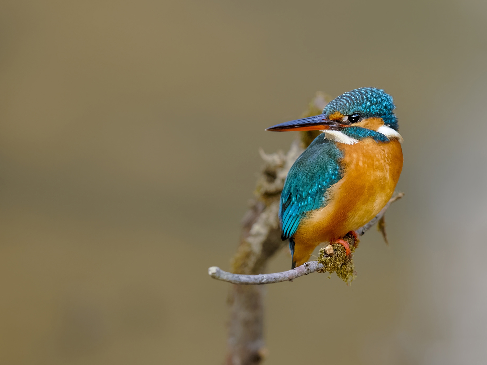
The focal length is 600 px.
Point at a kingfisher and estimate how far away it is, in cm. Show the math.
Position in the image: (340, 170)
Edge pixels: (292, 267), (381, 90)
Size in the image = sqrt((381 - 292)**2 + (267 - 90)**2) = 198 px
True size ~ 13.3 cm
Depth = focal length * true size / size in the image = 600 * 13.3 / 198 = 40.3 cm
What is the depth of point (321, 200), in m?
0.410
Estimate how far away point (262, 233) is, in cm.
49.5
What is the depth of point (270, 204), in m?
0.507
